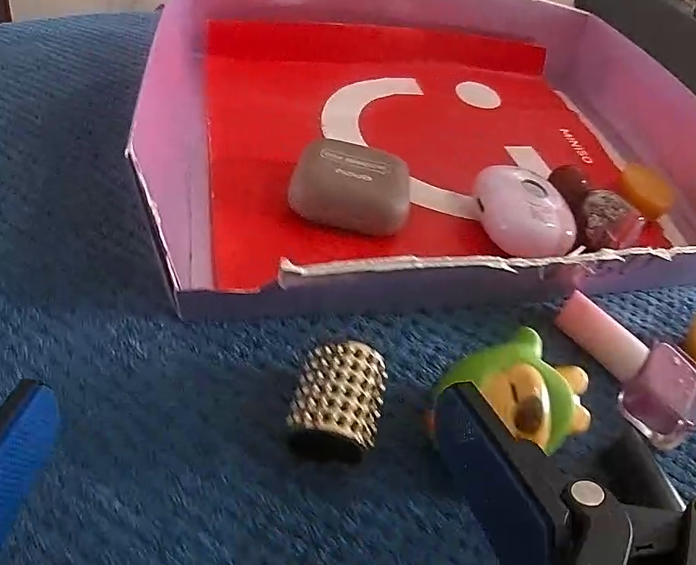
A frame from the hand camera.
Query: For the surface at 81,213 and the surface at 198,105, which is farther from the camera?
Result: the surface at 198,105
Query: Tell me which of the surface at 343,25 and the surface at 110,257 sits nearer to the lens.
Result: the surface at 110,257
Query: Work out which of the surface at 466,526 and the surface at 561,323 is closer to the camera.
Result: the surface at 466,526
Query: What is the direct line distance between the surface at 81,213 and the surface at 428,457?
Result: 163 mm
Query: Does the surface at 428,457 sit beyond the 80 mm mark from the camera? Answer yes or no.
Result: yes
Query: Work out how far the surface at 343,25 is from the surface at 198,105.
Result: 117 mm
